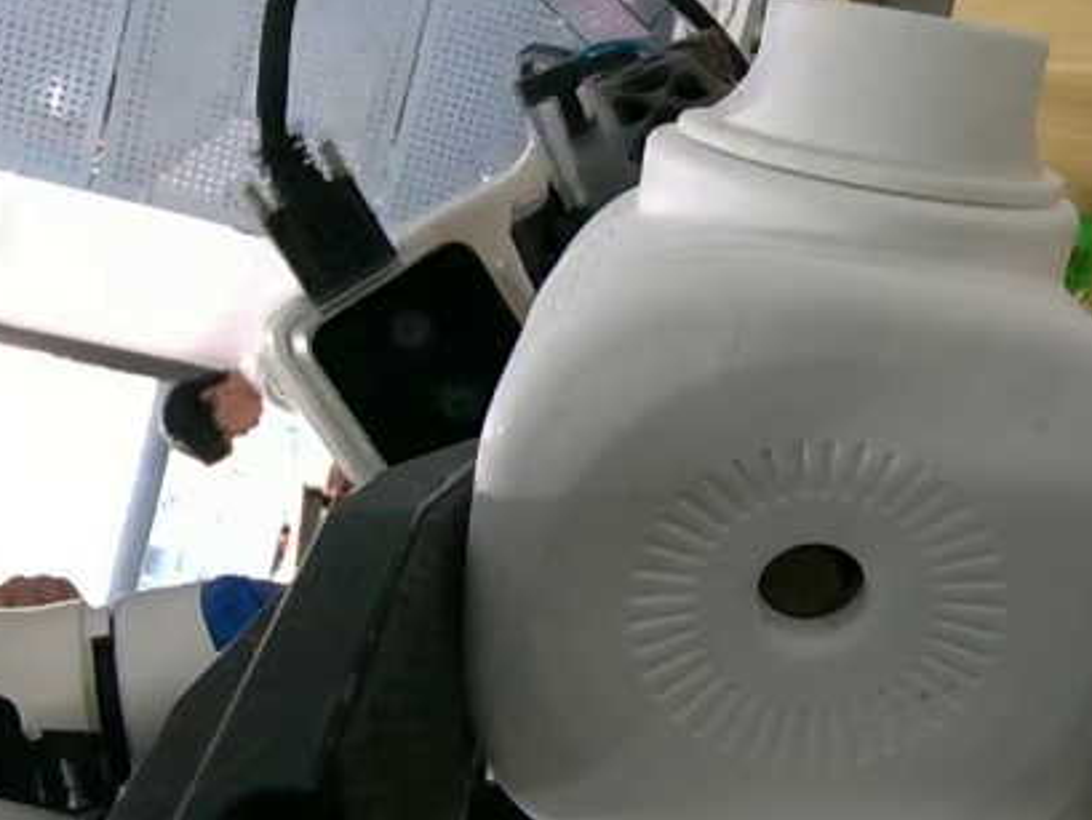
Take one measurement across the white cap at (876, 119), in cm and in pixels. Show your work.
Actual size ≈ 1.3 cm
Opposite edges: (865, 186), (896, 10)
Apparent size = √((896 − 865)² + (186 − 10)²) = 179 px
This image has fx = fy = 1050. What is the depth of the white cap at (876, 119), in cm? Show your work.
Depth = focal length × actual size / apparent size = 1050 × 1.3 / 179 = 7.6 cm
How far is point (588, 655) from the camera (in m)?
0.083
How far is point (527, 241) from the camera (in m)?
0.210
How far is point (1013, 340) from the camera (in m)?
0.077
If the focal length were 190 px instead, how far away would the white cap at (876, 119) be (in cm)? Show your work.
Depth = focal length × actual size / apparent size = 190 × 1.3 / 179 = 1.4 cm
